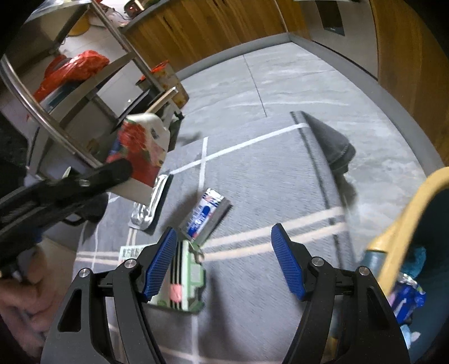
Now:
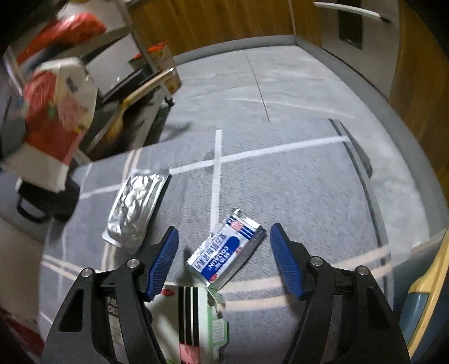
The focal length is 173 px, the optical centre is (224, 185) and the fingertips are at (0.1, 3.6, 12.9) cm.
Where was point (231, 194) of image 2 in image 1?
[211, 180]
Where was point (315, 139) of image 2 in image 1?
[275, 131]
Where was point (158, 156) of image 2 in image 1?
[165, 162]
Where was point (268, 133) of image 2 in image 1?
[239, 133]
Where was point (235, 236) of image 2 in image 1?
[207, 205]
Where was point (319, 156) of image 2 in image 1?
[275, 143]
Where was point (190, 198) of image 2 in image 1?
[185, 188]
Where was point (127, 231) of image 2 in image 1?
[143, 216]
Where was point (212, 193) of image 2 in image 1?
[199, 182]
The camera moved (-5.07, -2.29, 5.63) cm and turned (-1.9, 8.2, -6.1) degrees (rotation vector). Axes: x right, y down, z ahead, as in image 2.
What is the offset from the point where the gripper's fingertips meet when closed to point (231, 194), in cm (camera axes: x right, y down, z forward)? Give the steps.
Match in image 1: (211, 180)
Lens distortion: small
Corrected for the turn = (211, 180) rotated by (1.9, -8.2, 6.1) degrees = (187, 171)
Parallax in x = 187 - 231 = -44 px
Pixels from centre = 187 - 224 = -37 px
Depth = (focal length · move right - pixels from centre · move ahead) / parallax = (173 · (-5.07) - (-37) · 5.63) / (-44) = (-877.11 - (-208.31)) / (-44) = -668.8 / (-44) = 15.2 cm
Right of the camera = (x - centre x) · depth / focal length = (231 - 224) · 15.2 / 173 = 0.6 cm
Down from the camera = (y - centre y) · depth / focal length = (194 - 185) · 15.2 / 173 = 0.8 cm
Offset = (right, down, depth) - fingertips = (0.6, 0.8, 15.2) - (0.1, 3.6, 12.9) = (0.5, -2.8, 2.3) cm
Between the fingers? no
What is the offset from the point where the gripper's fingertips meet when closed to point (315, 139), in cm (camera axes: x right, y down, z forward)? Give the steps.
Match in image 1: (275, 131)
Lens distortion: too large to triangulate
Estimated depth ≈ 15.2 cm
Right of the camera ≈ 9.1 cm
Down from the camera ≈ -4.6 cm
Offset = (right, down, depth) - fingertips = (9.1, -4.6, 15.2) - (0.1, 3.6, 12.9) = (9.0, -8.2, 2.3) cm
Between the fingers? no
